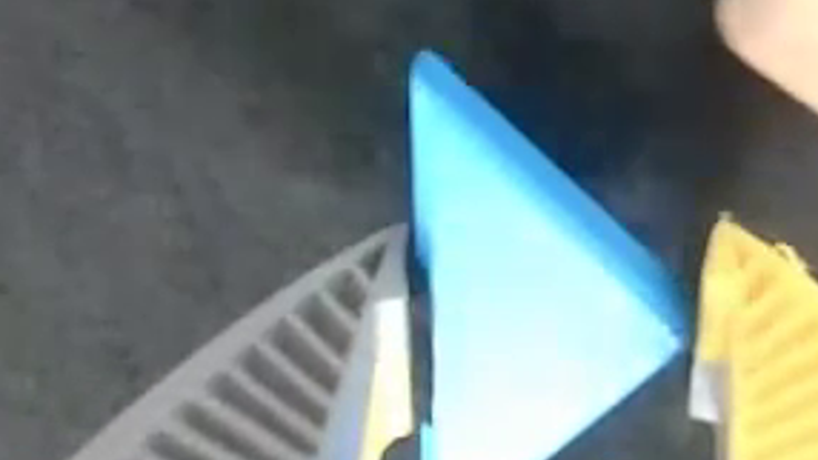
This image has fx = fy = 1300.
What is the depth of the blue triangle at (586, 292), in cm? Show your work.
Real span ~ 2.3 cm
Edges: (423, 300), (675, 289)
Span in pixels = sqrt((675 - 423)**2 + (300 - 289)**2) = 252 px
Depth = focal length * real span / span in pixels = 1300 * 2.3 / 252 = 11.9 cm
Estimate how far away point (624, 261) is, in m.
0.116
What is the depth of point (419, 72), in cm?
11.5
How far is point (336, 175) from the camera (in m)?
0.125
